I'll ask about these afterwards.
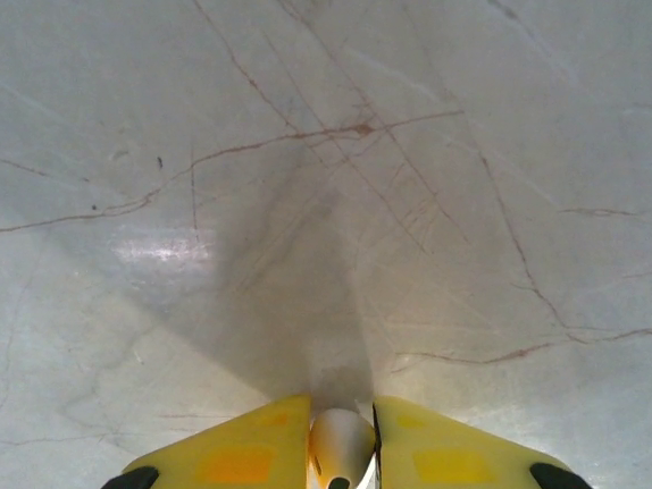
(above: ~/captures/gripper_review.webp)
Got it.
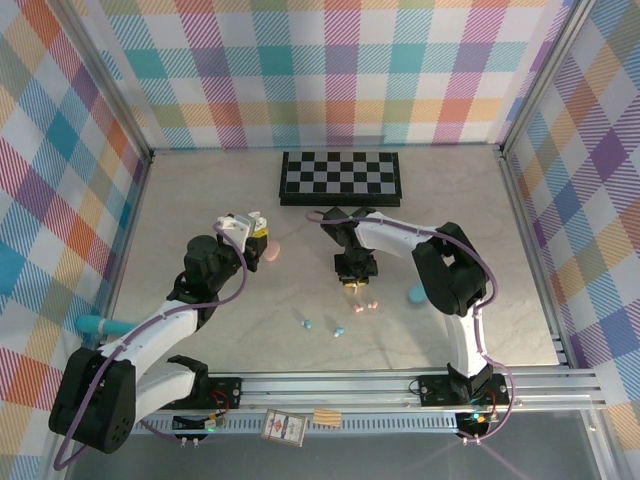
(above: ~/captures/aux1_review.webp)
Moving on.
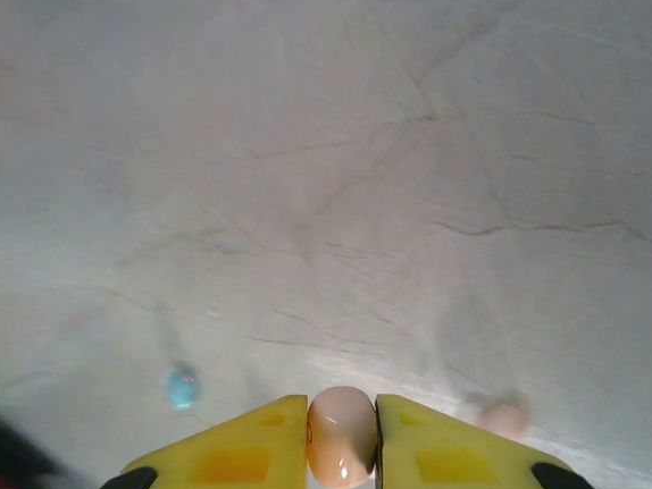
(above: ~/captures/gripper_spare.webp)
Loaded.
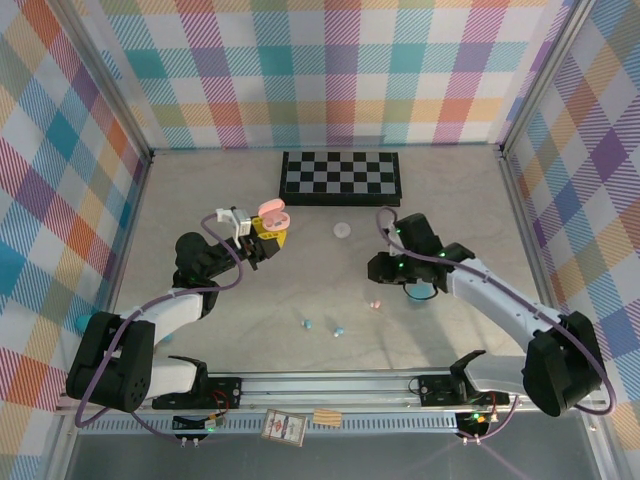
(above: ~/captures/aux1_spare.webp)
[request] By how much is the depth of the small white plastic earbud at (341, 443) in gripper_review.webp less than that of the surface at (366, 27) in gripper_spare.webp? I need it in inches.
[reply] 4.9
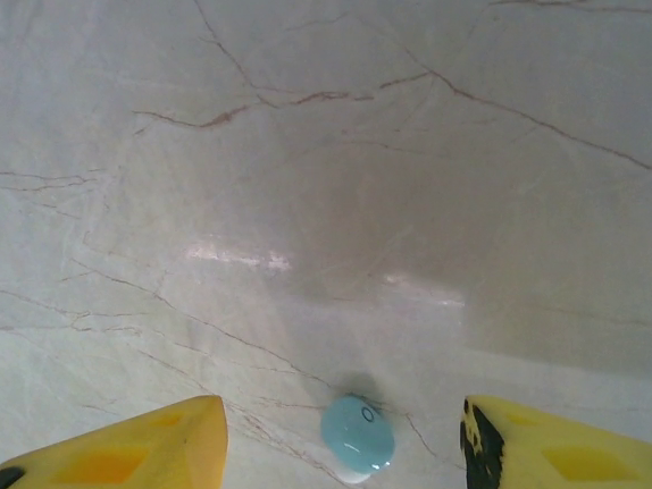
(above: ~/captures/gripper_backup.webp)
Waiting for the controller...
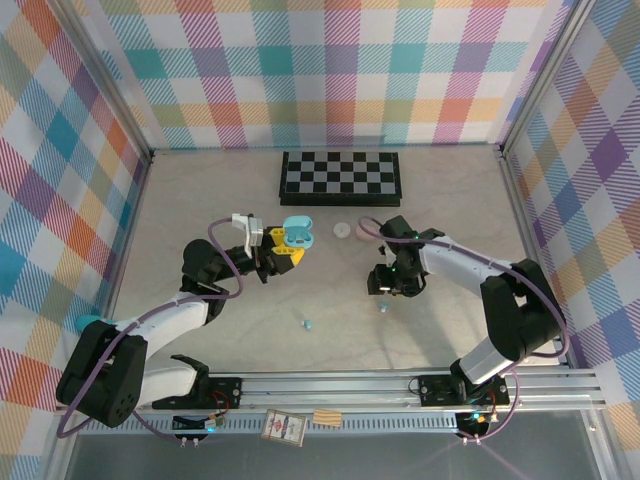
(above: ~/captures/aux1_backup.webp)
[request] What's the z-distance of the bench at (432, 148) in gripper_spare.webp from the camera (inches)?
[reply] 7.5
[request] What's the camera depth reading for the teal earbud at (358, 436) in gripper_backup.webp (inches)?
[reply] 4.5
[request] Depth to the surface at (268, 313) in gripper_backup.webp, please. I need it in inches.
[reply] 4.7
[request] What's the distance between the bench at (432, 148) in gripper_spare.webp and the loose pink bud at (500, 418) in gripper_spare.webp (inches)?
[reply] 4.6
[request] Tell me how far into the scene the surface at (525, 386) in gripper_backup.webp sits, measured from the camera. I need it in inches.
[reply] 4.2
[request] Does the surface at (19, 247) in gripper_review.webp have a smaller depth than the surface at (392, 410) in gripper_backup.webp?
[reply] Yes.
